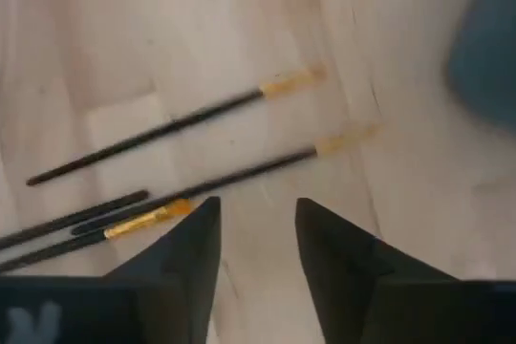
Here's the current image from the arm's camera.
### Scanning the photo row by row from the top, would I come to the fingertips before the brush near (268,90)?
no

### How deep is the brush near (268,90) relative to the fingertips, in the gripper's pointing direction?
around 6.9cm

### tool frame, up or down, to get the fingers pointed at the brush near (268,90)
up

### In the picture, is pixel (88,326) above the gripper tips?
no

